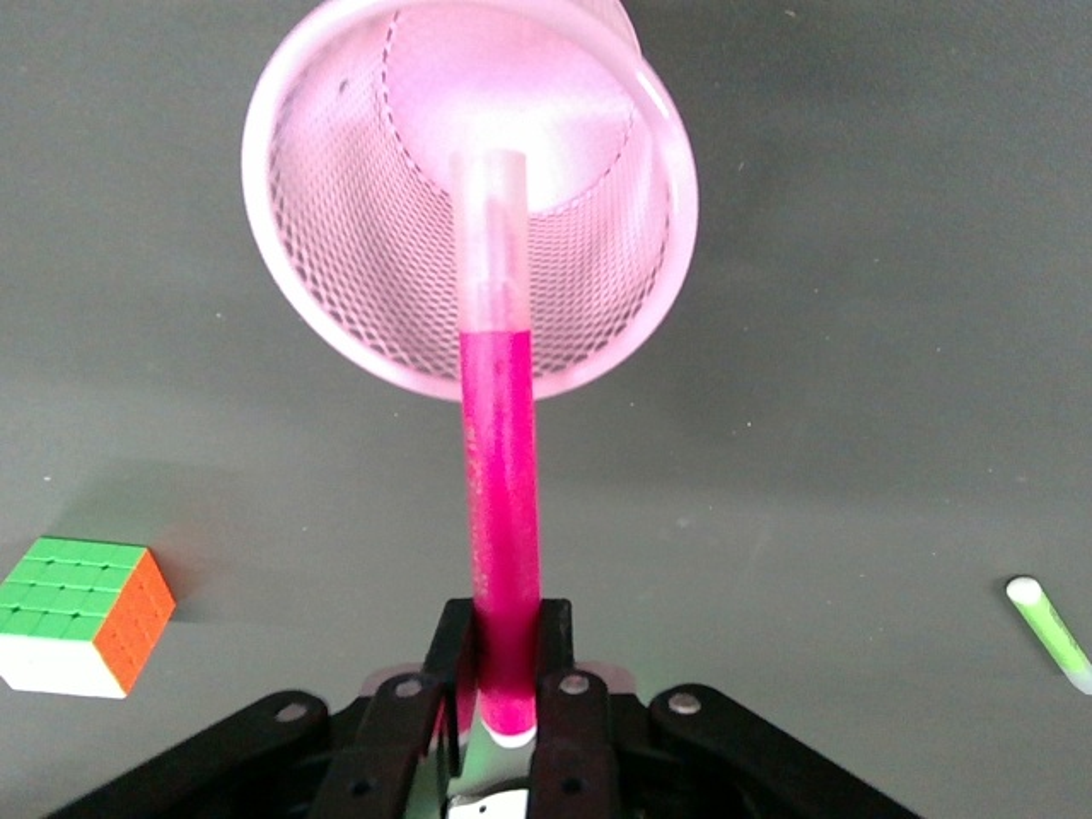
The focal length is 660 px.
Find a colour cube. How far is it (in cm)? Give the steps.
Pixel: (82, 613)
Endpoints: (79, 695), (92, 541)
Span in pixels = sqrt((92 - 79)**2 + (695 - 541)**2) = 155 px
Physical span ~ 8.3 cm
Depth = focal length * physical span / span in pixels = 660 * 8.3 / 155 = 35.3 cm
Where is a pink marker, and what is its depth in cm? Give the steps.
Pixel: (504, 511)
Endpoints: (487, 147), (515, 745)
Span in pixels = sqrt((515 - 487)**2 + (745 - 147)**2) = 599 px
Physical span ~ 13.3 cm
Depth = focal length * physical span / span in pixels = 660 * 13.3 / 599 = 14.7 cm
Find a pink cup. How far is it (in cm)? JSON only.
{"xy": [325, 325], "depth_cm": 14.9}
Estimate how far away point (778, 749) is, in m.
0.10
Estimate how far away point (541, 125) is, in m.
0.21
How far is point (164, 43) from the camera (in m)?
0.20
